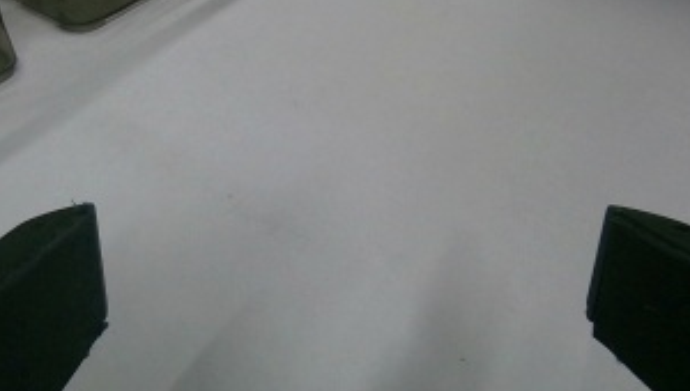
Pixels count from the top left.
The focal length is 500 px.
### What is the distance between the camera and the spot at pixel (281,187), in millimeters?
163

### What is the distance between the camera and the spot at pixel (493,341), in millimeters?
142

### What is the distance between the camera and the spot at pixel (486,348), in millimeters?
141

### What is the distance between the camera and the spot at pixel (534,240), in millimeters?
169

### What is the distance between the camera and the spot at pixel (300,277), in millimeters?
143

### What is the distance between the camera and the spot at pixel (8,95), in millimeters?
166

